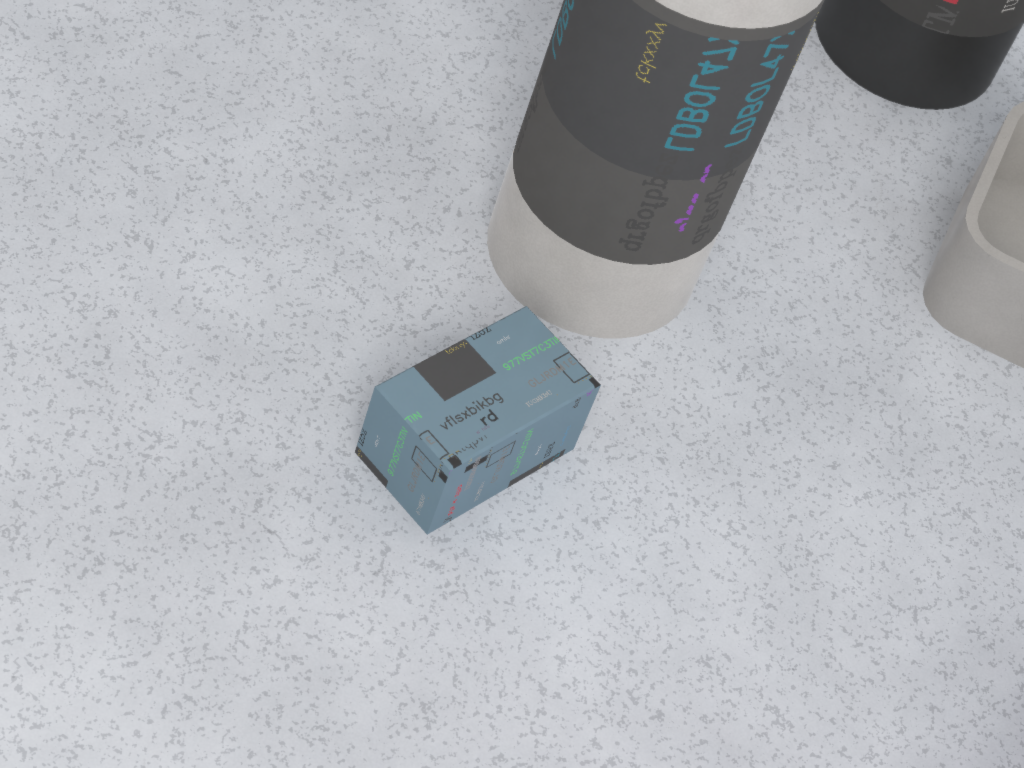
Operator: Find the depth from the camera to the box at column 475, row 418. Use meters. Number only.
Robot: 0.749
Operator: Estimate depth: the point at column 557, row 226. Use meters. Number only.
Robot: 0.797
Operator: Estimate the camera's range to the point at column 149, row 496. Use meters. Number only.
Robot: 0.749
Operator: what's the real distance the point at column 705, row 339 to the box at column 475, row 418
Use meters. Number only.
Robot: 0.124
